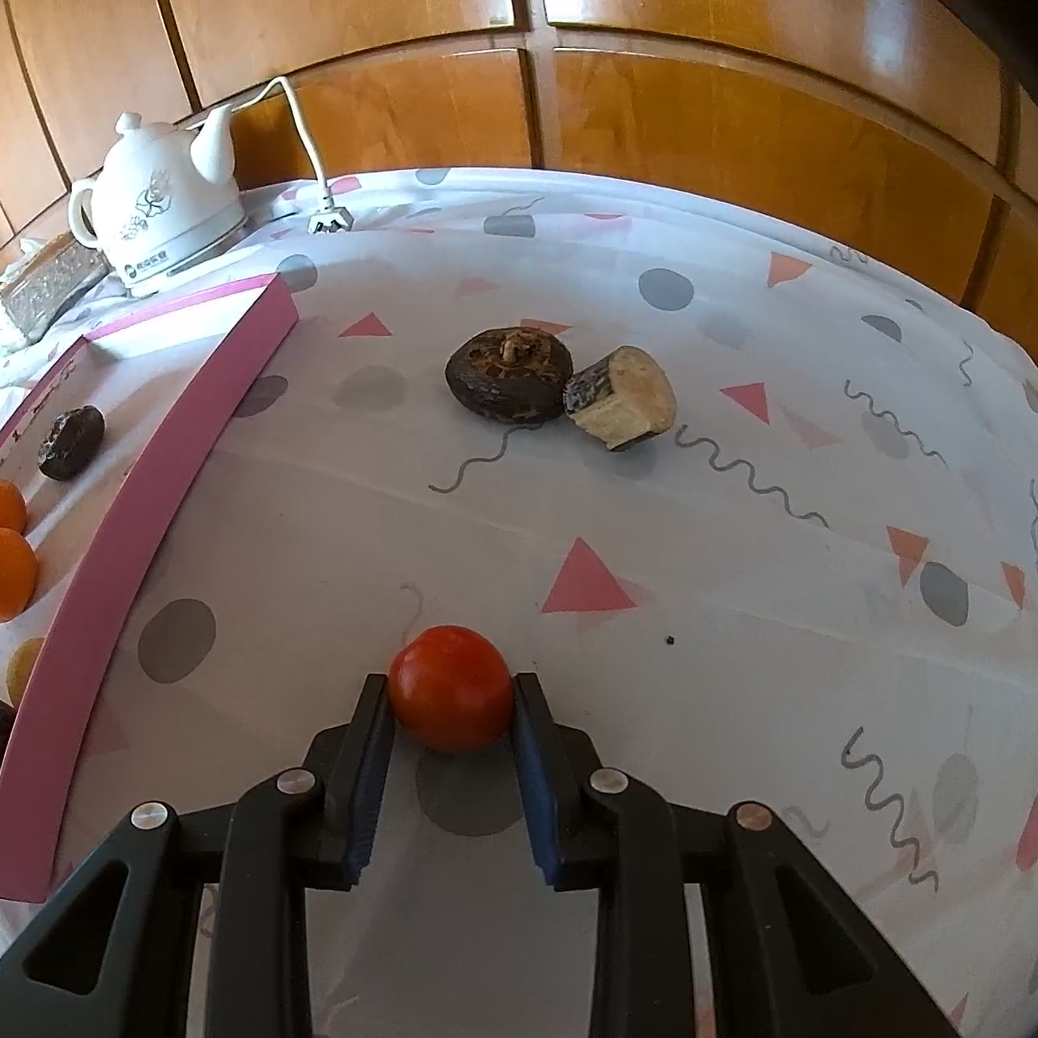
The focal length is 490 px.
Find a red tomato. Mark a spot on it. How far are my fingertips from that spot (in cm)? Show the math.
Where the fingertips would meet: pixel (454, 691), depth ≈ 12.9 cm
Red tomato: pixel (451, 695), depth ≈ 10.4 cm
Ahead = object depth - fingertip depth = 10.4 - 12.9 = -2.5 cm
Right of the fingertips ≈ -0.1 cm
Down from the fingertips ≈ -0.6 cm
Straight-line distance = √(ahead² + right² + down²) = √((-2.5)² + (-0.1)² + (-0.6)²) = 2.6 cm
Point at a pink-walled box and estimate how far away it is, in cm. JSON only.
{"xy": [142, 496], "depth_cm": 15.1}
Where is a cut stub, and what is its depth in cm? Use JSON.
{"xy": [621, 400], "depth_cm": 14.8}
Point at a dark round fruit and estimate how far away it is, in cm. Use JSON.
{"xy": [507, 374], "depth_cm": 16.9}
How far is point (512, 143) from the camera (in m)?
0.300
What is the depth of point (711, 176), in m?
0.252
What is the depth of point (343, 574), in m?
0.153
